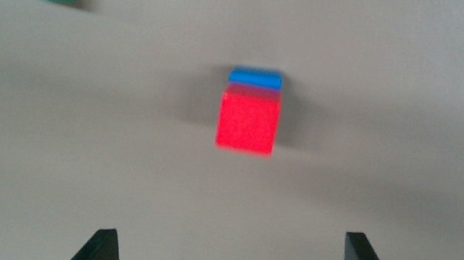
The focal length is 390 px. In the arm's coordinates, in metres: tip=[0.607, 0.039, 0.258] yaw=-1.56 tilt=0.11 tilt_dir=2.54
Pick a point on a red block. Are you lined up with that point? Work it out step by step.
Red block: pixel (250, 109)
Spot straight below the gripper: (258, 133)
Offset right in the picture: about -0.006 m
Offset up in the picture: about 0.021 m
Picture right, in the arm's axes = (cos(yaw), sin(yaw)) = (cos(-1.56), sin(-1.56)) = (0.011, -1.000)
Picture up, in the arm's axes = (-sin(yaw), cos(yaw)) = (1.000, 0.011)
Move = offset right * picture right + offset up * picture up = -0.006 * (0.011, -1.000) + 0.021 * (1.000, 0.011) = (0.021, 0.006) m
Target = tip + move = (0.607, 0.039) + (0.021, 0.006) = (0.628, 0.045) m
Distance to move = sqrt(0.021^2 + 0.006^2) = 0.022 m
Lined up (within 0.02 m)? 0.022 >= 0.02, so no
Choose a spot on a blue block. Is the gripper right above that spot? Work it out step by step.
Blue block: pixel (265, 79)
Spot straight below the gripper: (258, 133)
Offset right in the picture: about 0.004 m
Offset up in the picture: about 0.036 m
Picture right, in the arm's axes = (cos(yaw), sin(yaw)) = (cos(-1.56), sin(-1.56)) = (0.011, -1.000)
Picture up, in the arm's axes = (-sin(yaw), cos(yaw)) = (1.000, 0.011)
Move = offset right * picture right + offset up * picture up = 0.004 * (0.011, -1.000) + 0.036 * (1.000, 0.011) = (0.036, -0.004) m
Target = tip + move = (0.607, 0.039) + (0.036, -0.004) = (0.643, 0.035) m
Distance to move = sqrt(0.036^2 + (-0.004)^2) = 0.036 m
Lined up (within 0.02 m)? 0.036 >= 0.02, so no
